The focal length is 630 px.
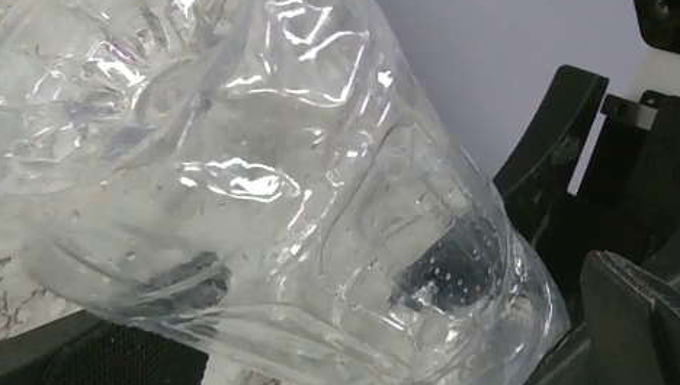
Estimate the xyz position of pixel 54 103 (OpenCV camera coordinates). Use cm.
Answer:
(-3.1, -1.0, 7.5)

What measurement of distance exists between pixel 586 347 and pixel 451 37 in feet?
1.82

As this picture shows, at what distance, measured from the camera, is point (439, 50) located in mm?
696

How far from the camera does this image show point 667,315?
94 millimetres

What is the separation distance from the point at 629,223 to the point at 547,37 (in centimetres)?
45.1

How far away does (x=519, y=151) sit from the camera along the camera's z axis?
0.24 m

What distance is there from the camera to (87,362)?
0.10 meters

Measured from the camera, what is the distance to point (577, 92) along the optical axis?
0.24 metres

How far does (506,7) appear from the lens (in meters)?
0.64

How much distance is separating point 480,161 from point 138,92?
683 mm

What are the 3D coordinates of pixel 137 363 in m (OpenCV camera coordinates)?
(-0.034, 0.029, 0.112)

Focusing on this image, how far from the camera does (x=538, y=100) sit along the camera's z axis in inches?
26.04

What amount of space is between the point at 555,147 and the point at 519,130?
1.548ft

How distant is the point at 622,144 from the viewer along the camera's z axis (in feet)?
0.80

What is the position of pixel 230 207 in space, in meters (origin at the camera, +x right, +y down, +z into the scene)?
(-0.012, 0.002, 0.076)

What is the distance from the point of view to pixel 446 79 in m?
0.71
